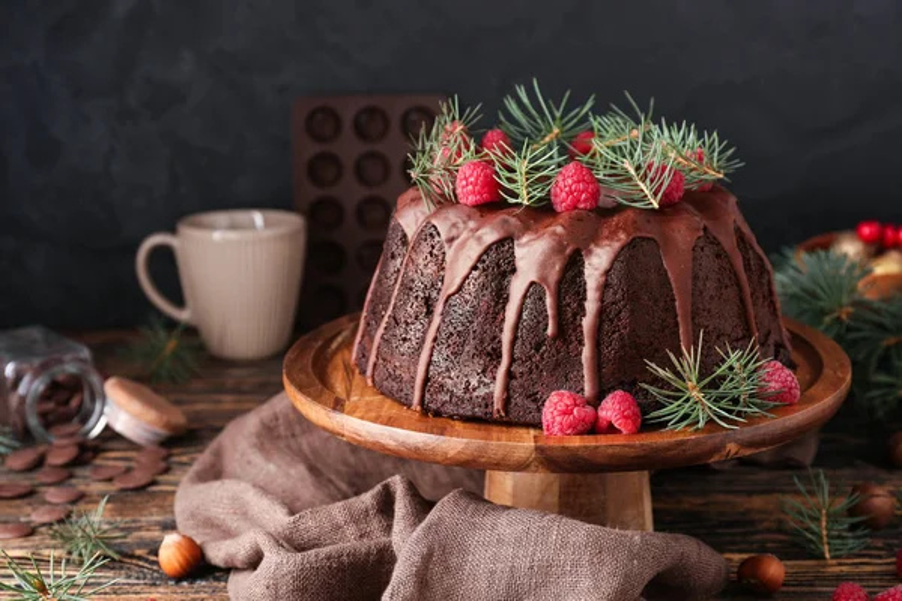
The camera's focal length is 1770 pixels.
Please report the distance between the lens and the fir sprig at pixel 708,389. In this image, the depth of the fir sprig at pixel 708,389 is roughly 86.9 centimetres.
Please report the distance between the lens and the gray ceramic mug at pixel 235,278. In this image, the depth of the gray ceramic mug at pixel 235,278 is roughly 123.7 centimetres.
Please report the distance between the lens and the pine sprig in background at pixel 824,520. In this image, the depth of the pine sprig in background at pixel 824,520 is roughly 94.0 centimetres.
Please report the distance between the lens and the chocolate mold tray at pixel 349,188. In this image, the depth of the chocolate mold tray at pixel 349,188 is roughly 130.6 centimetres.
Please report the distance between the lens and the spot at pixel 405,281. In this image, the depth of the spot at pixel 405,281 is roughly 92.4 centimetres.
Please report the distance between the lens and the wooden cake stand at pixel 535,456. In this image, the depth of the wooden cake stand at pixel 535,456 is roughly 83.6 centimetres.
